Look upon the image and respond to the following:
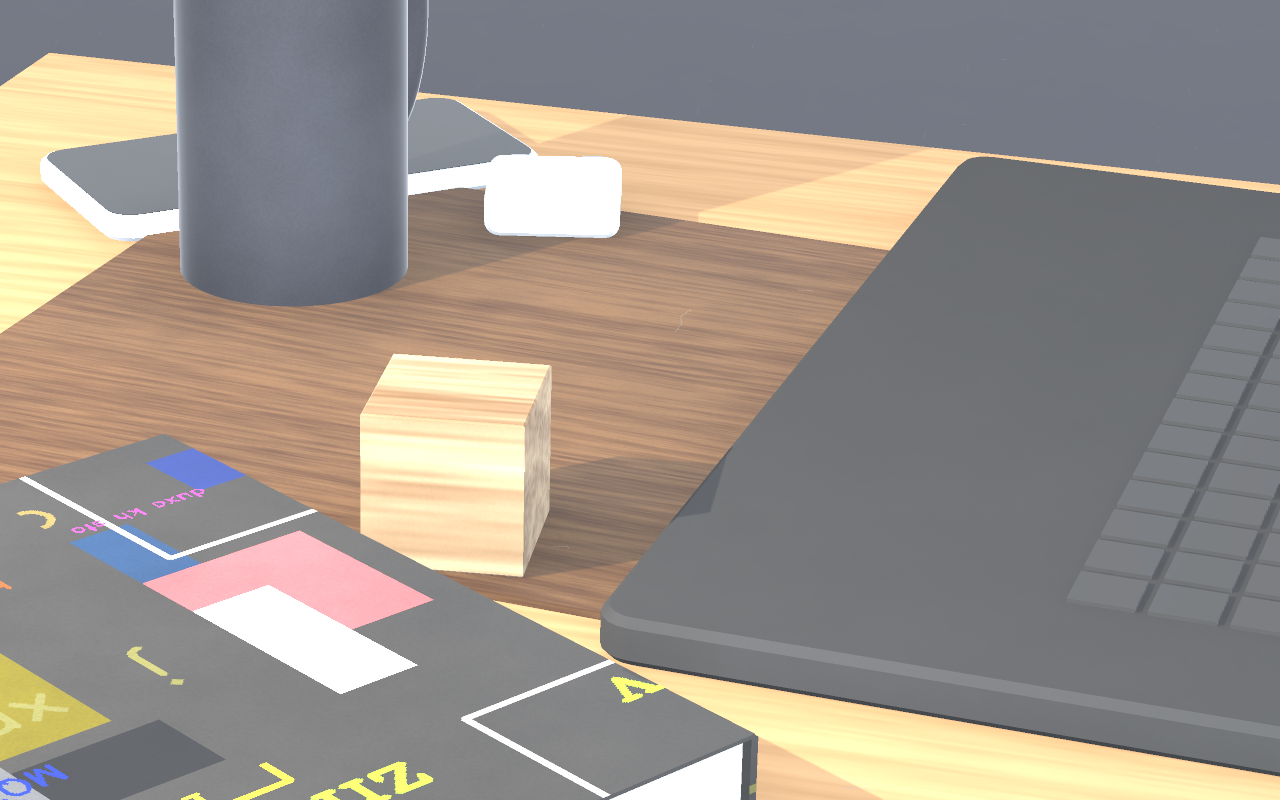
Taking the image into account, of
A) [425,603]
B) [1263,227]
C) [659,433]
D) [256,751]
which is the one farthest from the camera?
[1263,227]

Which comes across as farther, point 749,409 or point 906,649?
point 749,409

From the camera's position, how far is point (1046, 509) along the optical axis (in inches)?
35.26

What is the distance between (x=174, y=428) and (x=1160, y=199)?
0.33m

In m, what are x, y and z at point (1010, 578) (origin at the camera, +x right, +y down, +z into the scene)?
(0.087, 0.042, 0.858)

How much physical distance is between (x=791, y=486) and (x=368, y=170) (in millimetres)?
191

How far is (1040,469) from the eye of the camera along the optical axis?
36.15 inches

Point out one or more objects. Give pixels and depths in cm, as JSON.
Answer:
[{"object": "cube", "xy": [457, 462], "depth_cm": 86.6}]

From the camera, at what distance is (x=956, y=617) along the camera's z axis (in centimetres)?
83.8

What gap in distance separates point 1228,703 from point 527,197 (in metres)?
0.35

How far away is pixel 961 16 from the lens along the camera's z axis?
3613 millimetres

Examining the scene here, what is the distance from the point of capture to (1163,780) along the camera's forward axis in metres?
0.79

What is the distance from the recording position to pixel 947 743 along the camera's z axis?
31.78 inches

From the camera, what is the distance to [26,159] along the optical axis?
45.52 inches

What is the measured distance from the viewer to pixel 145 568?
82.9 centimetres

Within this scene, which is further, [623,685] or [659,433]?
[659,433]

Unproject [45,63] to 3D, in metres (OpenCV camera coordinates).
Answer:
(-0.202, -0.114, 1.249)

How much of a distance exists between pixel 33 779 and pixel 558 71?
2.71 metres
